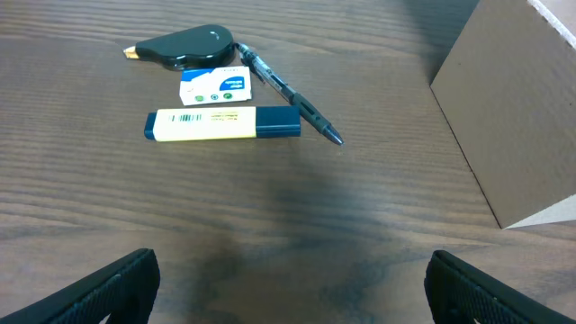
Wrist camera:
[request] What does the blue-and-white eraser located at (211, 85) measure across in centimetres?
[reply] 3 cm
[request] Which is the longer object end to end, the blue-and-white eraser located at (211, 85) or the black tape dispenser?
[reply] the black tape dispenser
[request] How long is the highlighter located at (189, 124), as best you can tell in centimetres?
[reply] 11 cm
